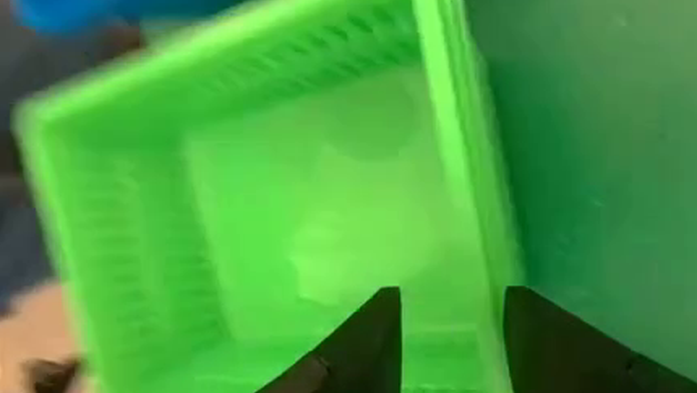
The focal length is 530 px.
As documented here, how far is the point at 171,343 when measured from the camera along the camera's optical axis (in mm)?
225

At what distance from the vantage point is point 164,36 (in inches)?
9.87

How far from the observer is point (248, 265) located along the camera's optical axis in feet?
0.778

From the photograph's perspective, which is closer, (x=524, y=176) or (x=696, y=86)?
(x=696, y=86)

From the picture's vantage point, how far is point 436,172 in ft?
0.591

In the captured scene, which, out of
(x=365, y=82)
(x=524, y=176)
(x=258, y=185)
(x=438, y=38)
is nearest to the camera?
(x=438, y=38)

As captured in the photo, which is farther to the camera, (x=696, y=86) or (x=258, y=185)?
(x=258, y=185)

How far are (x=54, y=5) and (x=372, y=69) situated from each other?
0.115 m

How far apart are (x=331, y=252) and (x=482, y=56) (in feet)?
0.308

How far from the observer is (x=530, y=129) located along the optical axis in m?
0.165

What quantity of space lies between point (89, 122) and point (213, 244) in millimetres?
74

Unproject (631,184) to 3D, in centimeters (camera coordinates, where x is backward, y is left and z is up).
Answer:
(-15.0, -8.5, 0.4)

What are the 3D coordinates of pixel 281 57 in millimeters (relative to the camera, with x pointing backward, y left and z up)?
(-164, 20, 42)

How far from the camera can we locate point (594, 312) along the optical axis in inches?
6.32

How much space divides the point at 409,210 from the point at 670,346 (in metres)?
0.095

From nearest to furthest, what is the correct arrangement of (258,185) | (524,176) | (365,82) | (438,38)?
1. (438,38)
2. (524,176)
3. (365,82)
4. (258,185)

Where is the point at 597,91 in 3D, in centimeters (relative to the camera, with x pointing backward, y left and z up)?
(-15.2, -7.5, 3.1)

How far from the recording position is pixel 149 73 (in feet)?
0.549

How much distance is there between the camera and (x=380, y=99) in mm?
189

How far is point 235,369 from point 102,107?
0.359ft

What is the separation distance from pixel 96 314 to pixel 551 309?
6.81 inches

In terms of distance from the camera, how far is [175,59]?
160 mm

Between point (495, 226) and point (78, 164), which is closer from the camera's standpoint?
point (495, 226)
